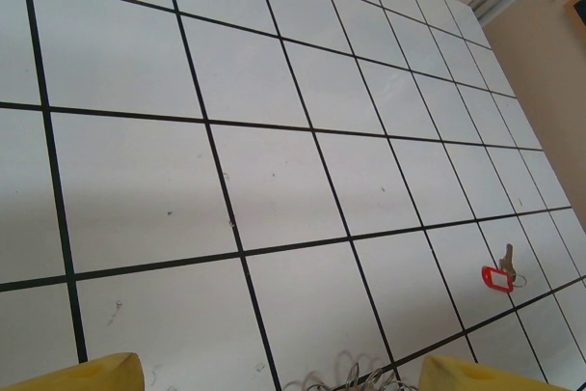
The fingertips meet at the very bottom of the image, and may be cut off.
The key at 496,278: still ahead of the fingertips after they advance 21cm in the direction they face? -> yes
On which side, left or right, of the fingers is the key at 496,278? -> Looks like right.
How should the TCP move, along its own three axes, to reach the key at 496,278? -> Move the gripper 22.8cm right, 14.6cm down and 26.7cm forward.
